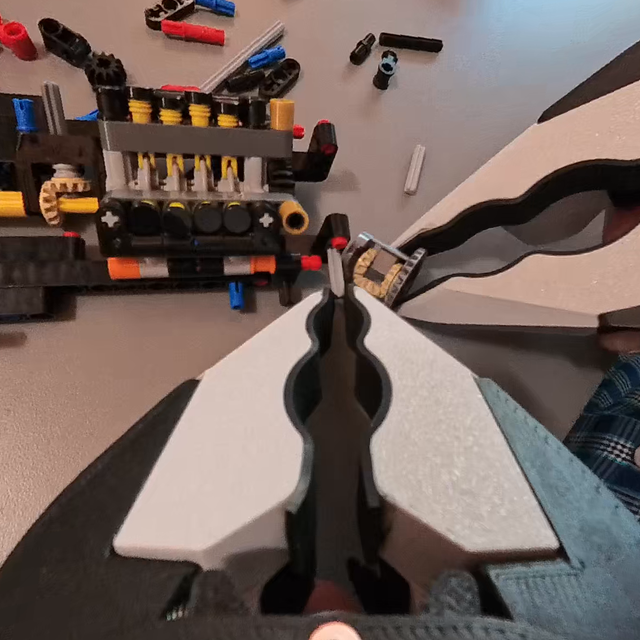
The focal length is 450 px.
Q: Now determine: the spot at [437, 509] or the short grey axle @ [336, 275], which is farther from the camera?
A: short grey axle @ [336, 275]
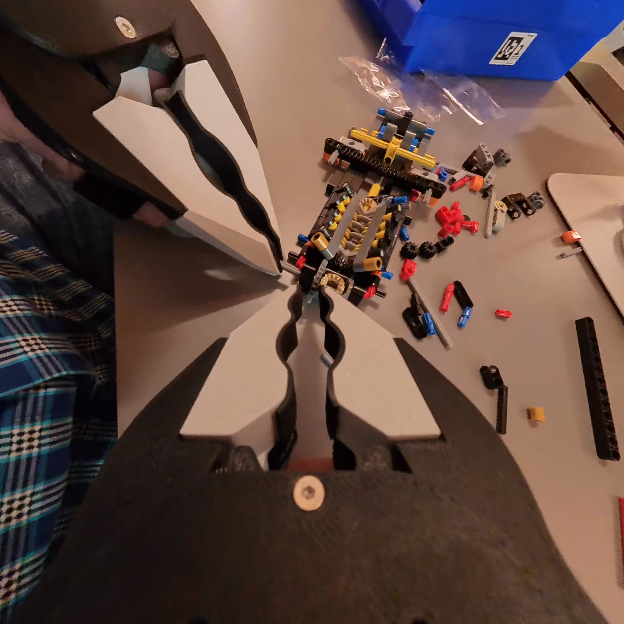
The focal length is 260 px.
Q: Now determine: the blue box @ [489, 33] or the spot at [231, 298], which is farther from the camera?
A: blue box @ [489, 33]
